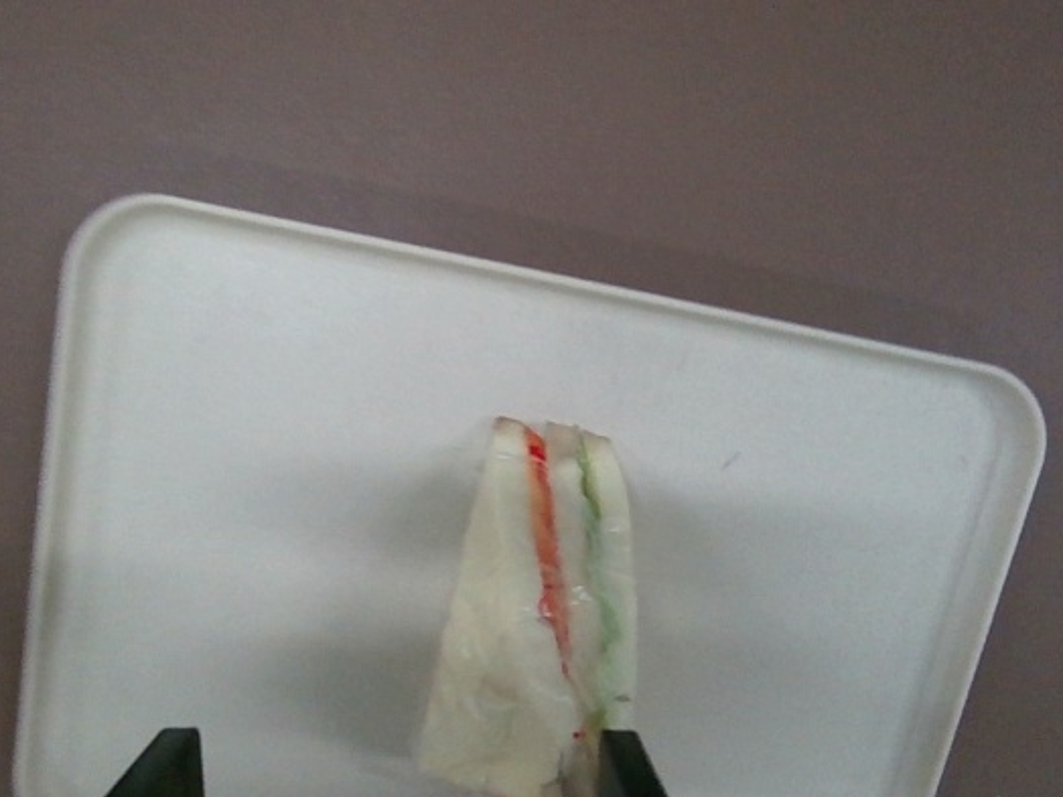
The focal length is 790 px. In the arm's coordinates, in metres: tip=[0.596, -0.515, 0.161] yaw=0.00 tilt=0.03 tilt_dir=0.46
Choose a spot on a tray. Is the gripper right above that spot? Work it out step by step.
Tray: at (280, 390)
Where the gripper would land: (421, 568)
Gap right in the image ≈ -0.053 m
Gap up in the image ≈ 0.071 m
Image right, in the arm's axes = (cos(yaw), sin(yaw)) = (cos(0.00), sin(0.00)) = (1.000, 0.000)
Image up, in the arm's axes = (-sin(yaw), cos(yaw)) = (0.000, 1.000)
Move = gap right × image right + gap up × image up = -0.053 × (1.000, 0.000) + 0.071 × (0.000, 1.000) = (-0.053, 0.071) m
Goal = tip + move = (0.596, -0.515) + (-0.053, 0.071) = (0.543, -0.444) m
Distance to move = √((-0.053)² + 0.071²) = 0.089 m
Lined up (within 0.02 m)? 0.089 ≥ 0.02, so no
